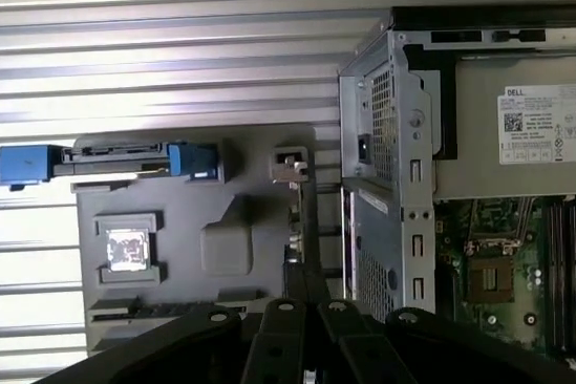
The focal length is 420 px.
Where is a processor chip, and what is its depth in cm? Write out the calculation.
Location: (127, 243)
Edges: (107, 251), (148, 249)
Span in pixels = √((148 - 107)² + (251 - 249)²) = 41 px
Actual span ≈ 3.6 cm
Depth = focal length · actual span / span in pixels = 420 · 3.6 / 41 = 36.9 cm
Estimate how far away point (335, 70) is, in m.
0.38
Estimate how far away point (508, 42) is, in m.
0.21
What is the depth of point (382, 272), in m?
0.25
